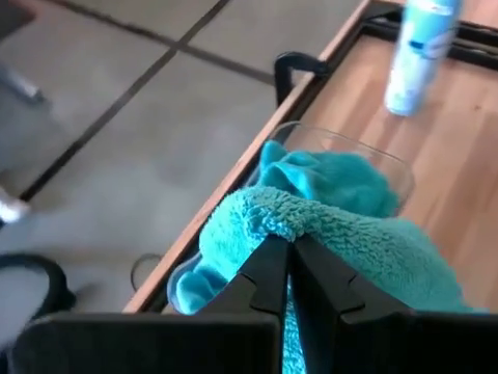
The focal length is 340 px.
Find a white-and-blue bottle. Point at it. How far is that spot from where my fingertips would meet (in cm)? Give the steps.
Where the fingertips would meet: at (290, 249), depth ≈ 11.0 cm
White-and-blue bottle: at (429, 26), depth ≈ 39.5 cm
Ahead = object depth − fingertip depth = 39.5 − 11.0 = 28.5 cm
Right of the fingertips ≈ 19.1 cm
Down from the fingertips ≈ -21.3 cm
Straight-line distance = √(ahead² + right² + down²) = √(28.5² + 19.1² + (-21.3)²) = 40.4 cm
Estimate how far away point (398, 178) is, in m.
0.47
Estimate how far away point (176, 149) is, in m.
1.64
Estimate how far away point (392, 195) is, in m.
0.38
